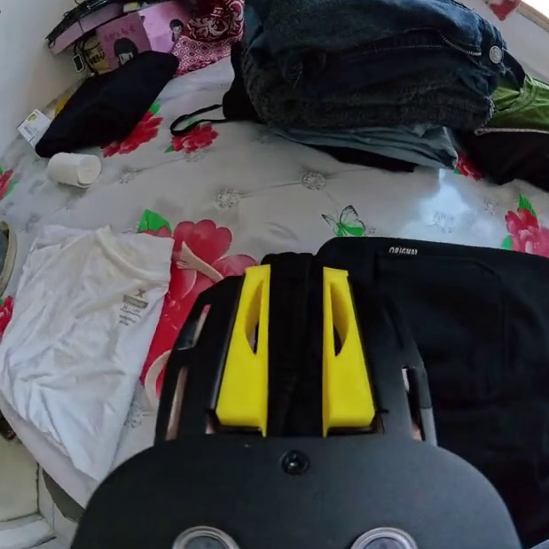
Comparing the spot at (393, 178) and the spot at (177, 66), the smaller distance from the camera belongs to the spot at (393, 178).
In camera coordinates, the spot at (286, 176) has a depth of 312mm.
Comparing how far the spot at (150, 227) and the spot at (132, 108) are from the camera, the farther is the spot at (132, 108).
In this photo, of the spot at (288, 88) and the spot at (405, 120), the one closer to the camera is the spot at (288, 88).
